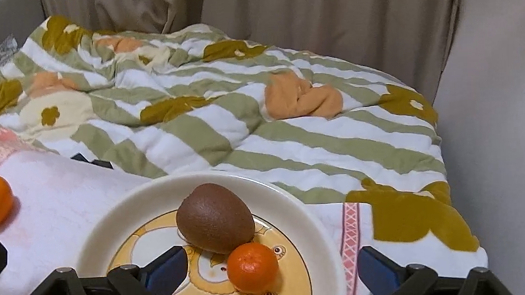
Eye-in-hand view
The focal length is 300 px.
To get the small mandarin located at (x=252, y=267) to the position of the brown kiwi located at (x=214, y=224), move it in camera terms 29 millimeters to the left, 27 millimeters up and 19 millimeters forward.
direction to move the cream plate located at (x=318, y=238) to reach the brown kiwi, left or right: left
